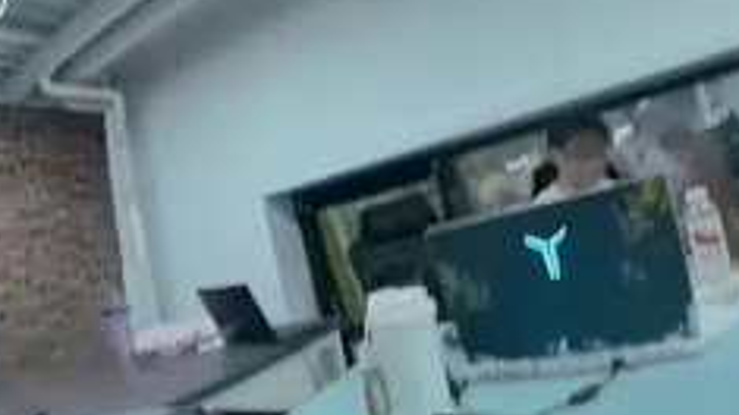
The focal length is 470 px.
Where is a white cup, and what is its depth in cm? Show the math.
Position in the image: (407, 353)
Opposite edges: (367, 370), (444, 357)
Apparent span = sqrt((444 - 367)**2 + (370 - 357)**2) = 78 px
Actual span ~ 9.0 cm
Depth = focal length * actual span / apparent span = 470 * 9.0 / 78 = 54.2 cm
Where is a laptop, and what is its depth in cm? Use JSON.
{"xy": [570, 268], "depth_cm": 59.0}
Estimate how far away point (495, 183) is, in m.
2.064
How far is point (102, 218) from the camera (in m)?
2.789
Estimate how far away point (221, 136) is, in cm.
252.3
